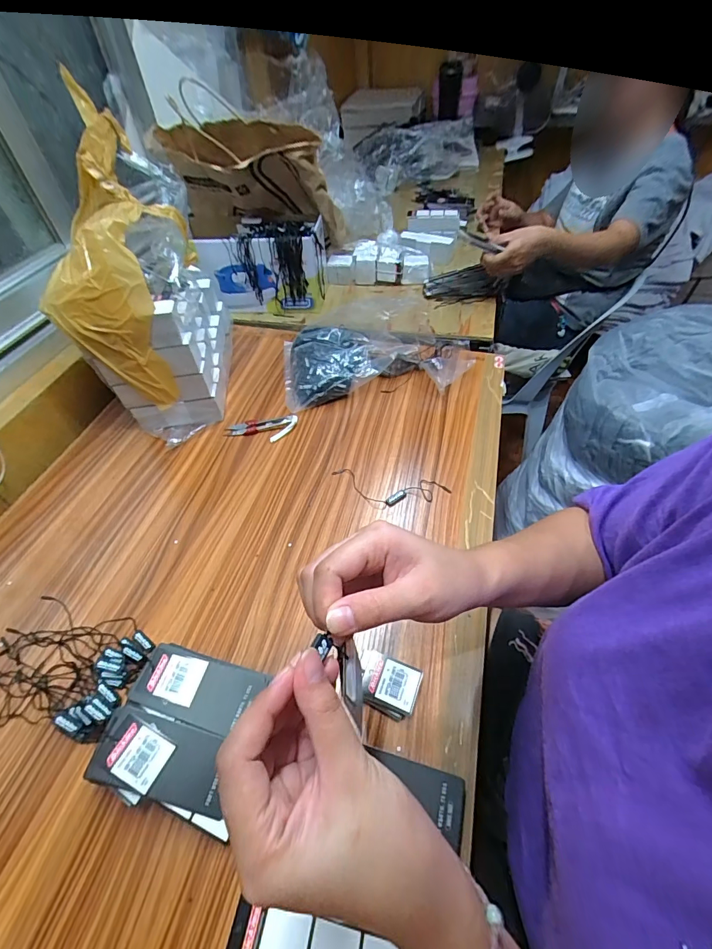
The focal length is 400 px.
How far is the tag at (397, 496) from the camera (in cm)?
51.4
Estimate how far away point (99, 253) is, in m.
0.465
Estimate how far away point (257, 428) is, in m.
0.587
